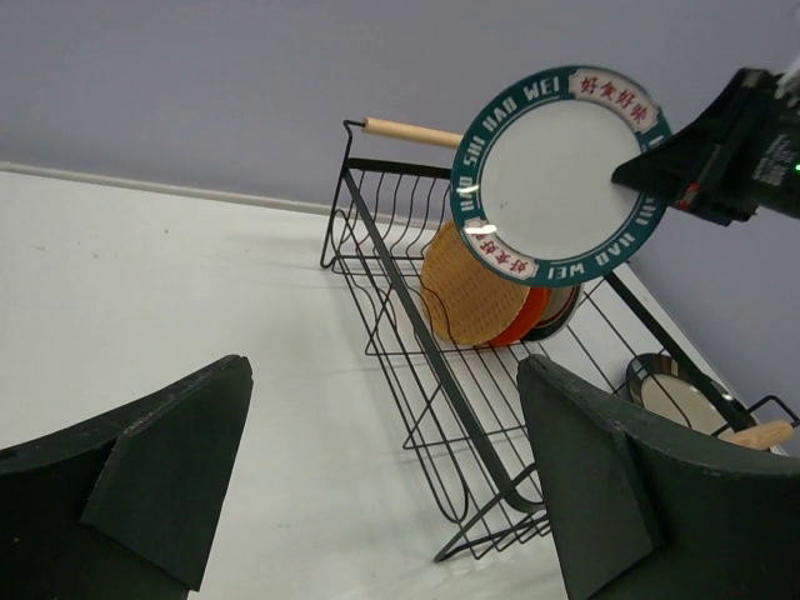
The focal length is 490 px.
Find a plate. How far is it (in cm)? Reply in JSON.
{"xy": [540, 211], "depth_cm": 45.0}
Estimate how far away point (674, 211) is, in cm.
97.6
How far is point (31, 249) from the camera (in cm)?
50.9
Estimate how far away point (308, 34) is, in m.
0.59
